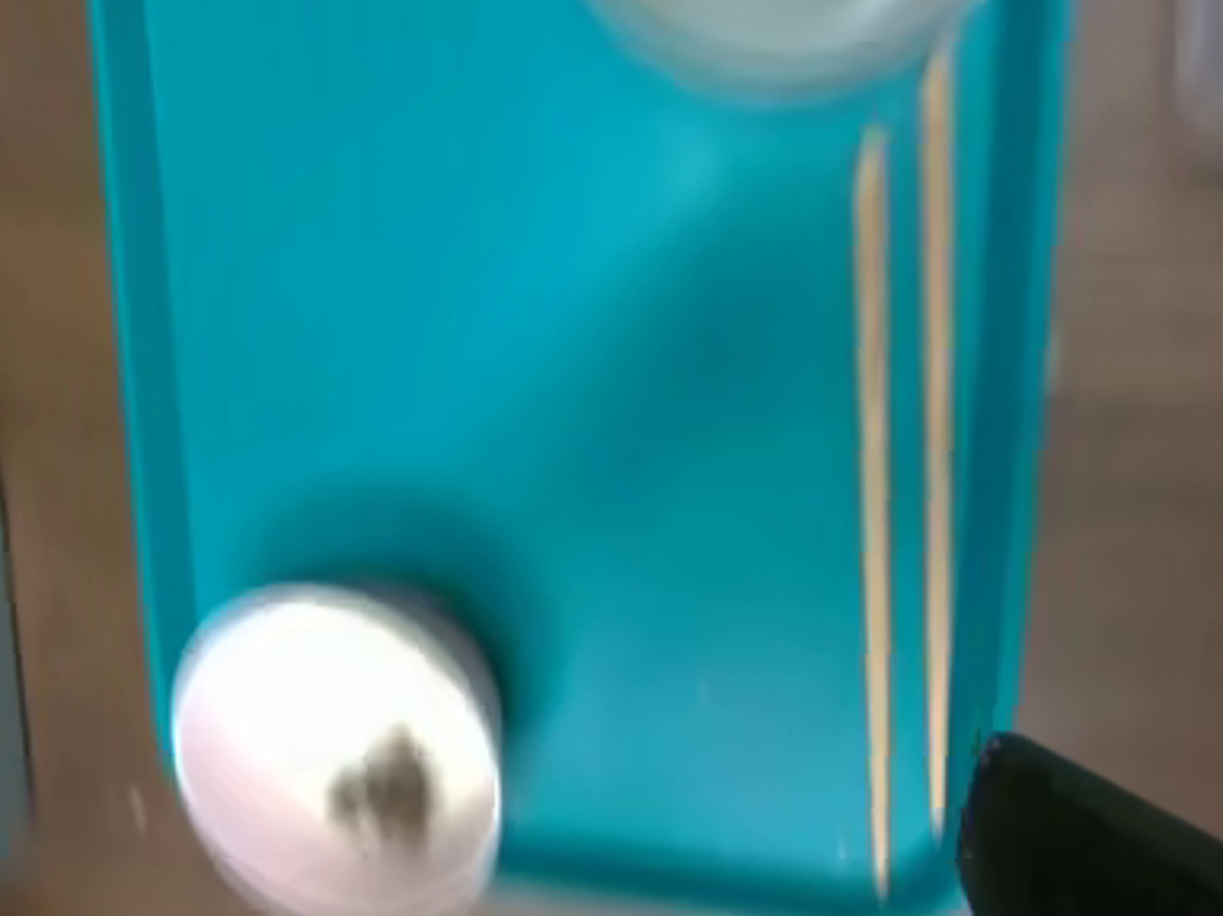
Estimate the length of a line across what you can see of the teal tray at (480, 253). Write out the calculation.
Physical span ≈ 27.5 cm
Edges: (129, 401), (920, 364)
Apparent span = √((920 − 129)² + (401 − 364)²) = 792 px
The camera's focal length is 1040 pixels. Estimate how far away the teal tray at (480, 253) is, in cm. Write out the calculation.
Depth = focal length × physical span / apparent span = 1040 × 27.5 / 792 = 36.1 cm
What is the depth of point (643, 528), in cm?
34.9
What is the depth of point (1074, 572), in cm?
31.4
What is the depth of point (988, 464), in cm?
30.8
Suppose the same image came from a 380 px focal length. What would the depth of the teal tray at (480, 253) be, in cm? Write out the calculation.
Depth = focal length × physical span / apparent span = 380 × 27.5 / 792 = 13.2 cm
